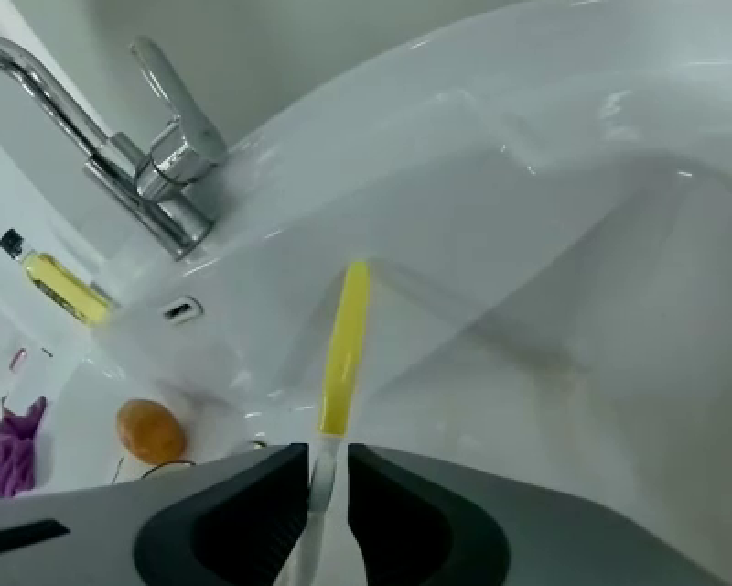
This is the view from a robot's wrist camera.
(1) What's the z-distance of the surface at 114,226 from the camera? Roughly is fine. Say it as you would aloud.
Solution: Twenty-nine centimetres.
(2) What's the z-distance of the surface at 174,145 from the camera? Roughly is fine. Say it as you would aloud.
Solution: Fourteen centimetres.
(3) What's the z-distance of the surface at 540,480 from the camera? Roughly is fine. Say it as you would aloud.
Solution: Twelve centimetres.
